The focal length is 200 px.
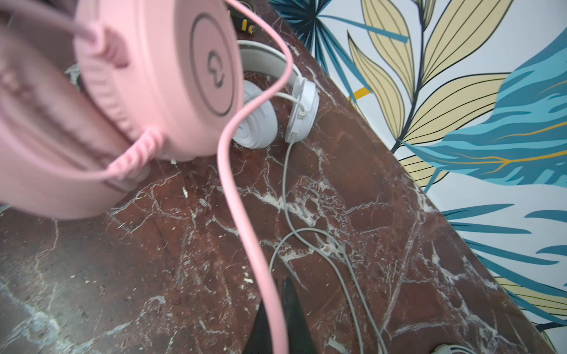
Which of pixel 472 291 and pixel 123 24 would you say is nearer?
pixel 123 24

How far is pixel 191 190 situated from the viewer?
0.29m

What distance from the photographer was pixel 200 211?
0.28 metres

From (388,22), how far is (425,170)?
299mm

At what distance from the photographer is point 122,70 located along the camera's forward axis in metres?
0.09

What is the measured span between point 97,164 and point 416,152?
528mm

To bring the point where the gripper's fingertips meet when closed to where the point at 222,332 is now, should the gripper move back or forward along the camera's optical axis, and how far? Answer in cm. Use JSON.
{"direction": "forward", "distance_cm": 14.1}

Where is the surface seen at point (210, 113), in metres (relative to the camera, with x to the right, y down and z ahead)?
(-0.039, -0.032, 0.115)

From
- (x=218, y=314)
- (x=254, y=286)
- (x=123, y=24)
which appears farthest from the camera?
(x=254, y=286)

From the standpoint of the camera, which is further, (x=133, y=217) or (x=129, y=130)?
(x=133, y=217)

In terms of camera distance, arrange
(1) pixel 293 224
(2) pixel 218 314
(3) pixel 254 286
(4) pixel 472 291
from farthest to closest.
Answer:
(4) pixel 472 291 > (1) pixel 293 224 > (3) pixel 254 286 > (2) pixel 218 314

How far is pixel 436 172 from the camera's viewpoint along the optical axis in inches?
16.98

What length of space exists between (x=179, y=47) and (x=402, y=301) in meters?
0.42

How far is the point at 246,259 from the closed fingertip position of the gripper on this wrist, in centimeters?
19.4

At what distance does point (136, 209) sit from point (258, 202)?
6.33 inches

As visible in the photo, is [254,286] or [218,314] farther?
[254,286]

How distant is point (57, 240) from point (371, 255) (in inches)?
16.61

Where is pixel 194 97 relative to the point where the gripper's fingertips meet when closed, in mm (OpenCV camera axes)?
(-42, -87, 9)

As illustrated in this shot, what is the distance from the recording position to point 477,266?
0.40m

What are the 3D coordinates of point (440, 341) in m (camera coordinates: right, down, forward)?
(0.257, 0.249, 0.314)

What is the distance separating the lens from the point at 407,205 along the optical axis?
0.41m

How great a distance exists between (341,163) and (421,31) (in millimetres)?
258

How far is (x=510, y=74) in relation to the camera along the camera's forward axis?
0.988 feet

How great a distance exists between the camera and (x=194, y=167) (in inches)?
11.87

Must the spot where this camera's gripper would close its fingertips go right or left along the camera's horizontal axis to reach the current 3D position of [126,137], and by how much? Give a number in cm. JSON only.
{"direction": "left", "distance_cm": 7.8}

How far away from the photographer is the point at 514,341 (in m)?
0.36

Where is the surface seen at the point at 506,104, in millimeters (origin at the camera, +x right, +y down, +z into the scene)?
(362, -102, 316)
